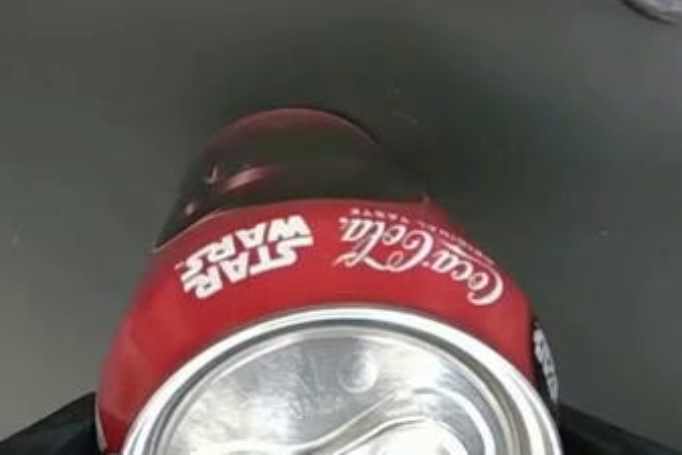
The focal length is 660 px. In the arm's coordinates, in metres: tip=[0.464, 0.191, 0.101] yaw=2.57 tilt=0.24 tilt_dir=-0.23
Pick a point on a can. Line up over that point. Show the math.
Can: pixel (328, 387)
Going straight down, the gripper lands at: (319, 415)
Error right in the image: about 0.003 m
Error up in the image: about 0.017 m
Image right, in the arm's axes = (cos(yaw), sin(yaw)) = (cos(2.57), sin(2.57)) = (-0.841, 0.541)
Image up, in the arm's axes = (-sin(yaw), cos(yaw)) = (-0.541, -0.841)
Move = error right * image right + error up * image up = 0.003 * (-0.841, 0.541) + 0.017 * (-0.541, -0.841) = (-0.012, -0.013) m
Goal = tip + move = (0.464, 0.191) + (-0.012, -0.013) = (0.452, 0.178) m
Distance to move = sqrt((-0.012)^2 + (-0.013)^2) = 0.018 m
Lined up before moving (within 0.02 m)? 0.018 < 0.02, so yes
